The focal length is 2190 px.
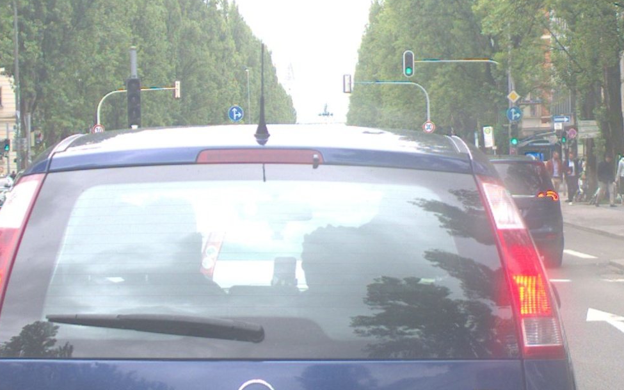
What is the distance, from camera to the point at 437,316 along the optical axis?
544cm

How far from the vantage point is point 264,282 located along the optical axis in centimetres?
518

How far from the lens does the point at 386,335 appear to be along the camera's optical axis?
5.39 m

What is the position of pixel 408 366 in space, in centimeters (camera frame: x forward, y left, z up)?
(508, -22, -39)

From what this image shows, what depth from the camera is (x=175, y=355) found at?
17.3 feet

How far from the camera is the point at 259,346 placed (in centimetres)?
499

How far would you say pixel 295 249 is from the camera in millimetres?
7325

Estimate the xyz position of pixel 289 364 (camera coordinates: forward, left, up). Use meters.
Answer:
(5.01, 0.05, -0.38)

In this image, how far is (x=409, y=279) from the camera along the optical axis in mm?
5535

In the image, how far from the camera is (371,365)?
18.2ft

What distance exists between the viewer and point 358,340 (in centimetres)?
541

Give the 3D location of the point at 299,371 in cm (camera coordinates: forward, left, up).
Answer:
(500, 3, -40)
